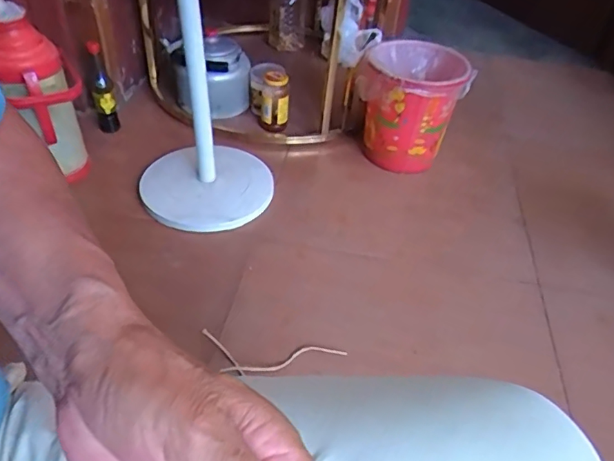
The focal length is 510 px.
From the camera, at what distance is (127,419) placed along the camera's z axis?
206 mm

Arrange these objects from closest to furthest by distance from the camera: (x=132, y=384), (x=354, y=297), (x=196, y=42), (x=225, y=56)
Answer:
(x=132, y=384)
(x=196, y=42)
(x=354, y=297)
(x=225, y=56)

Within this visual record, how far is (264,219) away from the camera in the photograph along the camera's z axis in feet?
3.658

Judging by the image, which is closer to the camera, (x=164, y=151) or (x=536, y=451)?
(x=536, y=451)

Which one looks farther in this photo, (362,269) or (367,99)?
(367,99)

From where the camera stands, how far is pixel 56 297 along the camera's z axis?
24.9 centimetres

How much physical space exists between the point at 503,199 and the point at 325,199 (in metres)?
0.440

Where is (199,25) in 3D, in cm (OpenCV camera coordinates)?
(-19.6, -37.2, 91.9)

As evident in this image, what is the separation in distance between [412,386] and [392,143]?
39.44 inches

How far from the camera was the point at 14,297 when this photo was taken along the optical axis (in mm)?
264

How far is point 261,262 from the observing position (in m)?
1.076

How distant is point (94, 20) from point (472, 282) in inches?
41.88

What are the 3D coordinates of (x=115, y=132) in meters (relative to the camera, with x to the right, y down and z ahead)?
(-0.493, -0.253, 1.301)

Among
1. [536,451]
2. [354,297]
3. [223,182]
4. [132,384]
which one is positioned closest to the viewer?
[132,384]

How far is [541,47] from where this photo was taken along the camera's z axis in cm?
197.2

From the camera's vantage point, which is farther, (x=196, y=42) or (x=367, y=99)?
(x=367, y=99)

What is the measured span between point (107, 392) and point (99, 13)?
1232mm

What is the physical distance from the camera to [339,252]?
106.5 cm

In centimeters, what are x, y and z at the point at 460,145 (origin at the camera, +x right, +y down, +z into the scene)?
(42.0, -23.1, 138.5)

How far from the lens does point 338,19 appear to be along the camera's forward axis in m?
1.111

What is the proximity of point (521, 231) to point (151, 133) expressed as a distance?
93.5 cm

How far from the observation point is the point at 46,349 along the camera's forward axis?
9.70 inches

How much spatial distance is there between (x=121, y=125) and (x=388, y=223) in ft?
2.399
